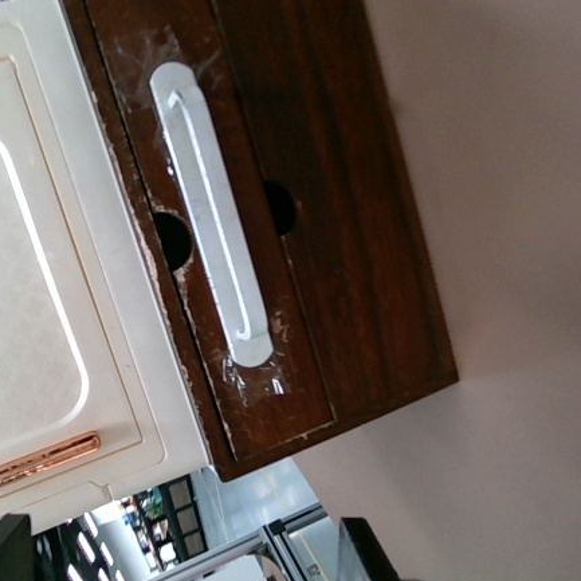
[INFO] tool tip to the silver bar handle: 21.4 cm
